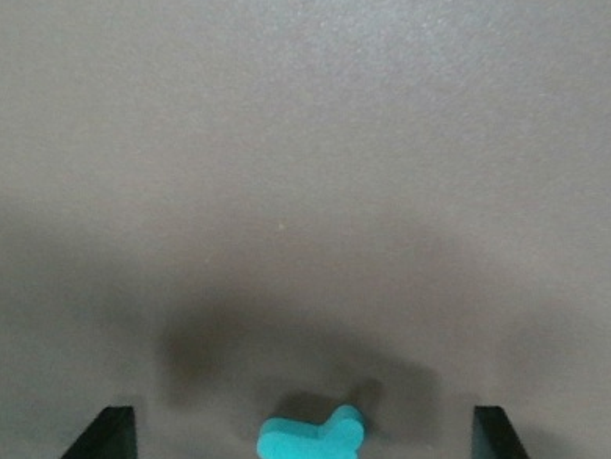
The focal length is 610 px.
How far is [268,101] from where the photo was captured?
0.14m

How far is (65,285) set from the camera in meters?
0.15

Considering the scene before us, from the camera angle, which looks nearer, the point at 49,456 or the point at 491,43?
the point at 491,43

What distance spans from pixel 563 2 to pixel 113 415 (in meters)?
0.14

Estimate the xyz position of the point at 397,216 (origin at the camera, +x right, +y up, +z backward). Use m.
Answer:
(0.023, 0.003, -0.148)

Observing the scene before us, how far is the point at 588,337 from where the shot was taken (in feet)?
0.49

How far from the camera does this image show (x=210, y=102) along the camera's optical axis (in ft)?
0.48

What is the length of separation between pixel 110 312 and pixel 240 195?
44 millimetres

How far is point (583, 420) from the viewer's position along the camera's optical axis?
6.03 inches

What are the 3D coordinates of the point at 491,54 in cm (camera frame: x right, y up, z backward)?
(4.4, 4.2, -14.0)

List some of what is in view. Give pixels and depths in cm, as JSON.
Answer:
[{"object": "brown table", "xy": [339, 46], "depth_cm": 14.2}]

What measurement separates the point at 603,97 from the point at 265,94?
8.1 centimetres

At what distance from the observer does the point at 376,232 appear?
0.15 m

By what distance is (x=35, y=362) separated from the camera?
0.519 feet

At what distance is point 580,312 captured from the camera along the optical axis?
0.488 ft

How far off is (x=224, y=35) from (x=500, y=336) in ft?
0.33
